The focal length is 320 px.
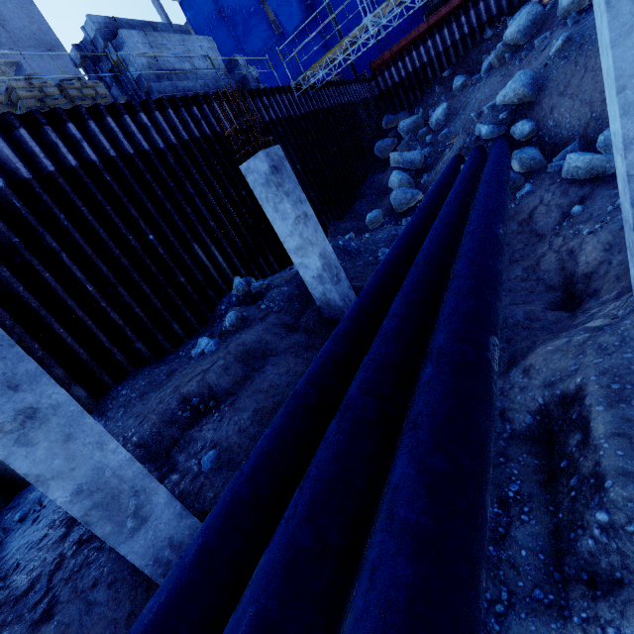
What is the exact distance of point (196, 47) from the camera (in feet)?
37.7

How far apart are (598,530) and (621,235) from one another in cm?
565

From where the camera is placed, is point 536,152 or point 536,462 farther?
point 536,152

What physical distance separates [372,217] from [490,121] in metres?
6.25

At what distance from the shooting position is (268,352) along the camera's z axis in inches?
261

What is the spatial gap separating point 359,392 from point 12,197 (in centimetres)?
779

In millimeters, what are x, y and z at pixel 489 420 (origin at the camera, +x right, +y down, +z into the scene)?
(1403, 840, 2572)

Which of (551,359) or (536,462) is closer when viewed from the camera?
(536,462)

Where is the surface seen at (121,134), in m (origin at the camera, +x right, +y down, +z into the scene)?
(-5.02, -4.69, 8.14)

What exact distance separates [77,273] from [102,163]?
2.92 metres

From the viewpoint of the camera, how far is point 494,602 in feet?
9.55

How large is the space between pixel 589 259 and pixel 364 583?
24.0ft

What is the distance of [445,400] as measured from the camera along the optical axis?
8.57 ft

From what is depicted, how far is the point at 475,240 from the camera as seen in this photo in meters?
5.03

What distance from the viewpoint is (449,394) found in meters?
2.65

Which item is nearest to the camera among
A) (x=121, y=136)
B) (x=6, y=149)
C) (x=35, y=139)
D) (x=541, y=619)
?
(x=541, y=619)

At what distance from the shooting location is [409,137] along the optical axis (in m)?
18.8

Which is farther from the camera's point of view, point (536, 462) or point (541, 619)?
point (536, 462)

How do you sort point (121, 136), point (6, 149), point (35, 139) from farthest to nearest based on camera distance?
point (121, 136) > point (35, 139) > point (6, 149)

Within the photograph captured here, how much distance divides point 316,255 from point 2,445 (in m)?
4.99

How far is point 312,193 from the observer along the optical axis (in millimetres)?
14336

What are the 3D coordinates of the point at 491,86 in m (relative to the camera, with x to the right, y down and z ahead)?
(8.45, -11.13, 15.32)

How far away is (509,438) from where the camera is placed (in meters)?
4.18
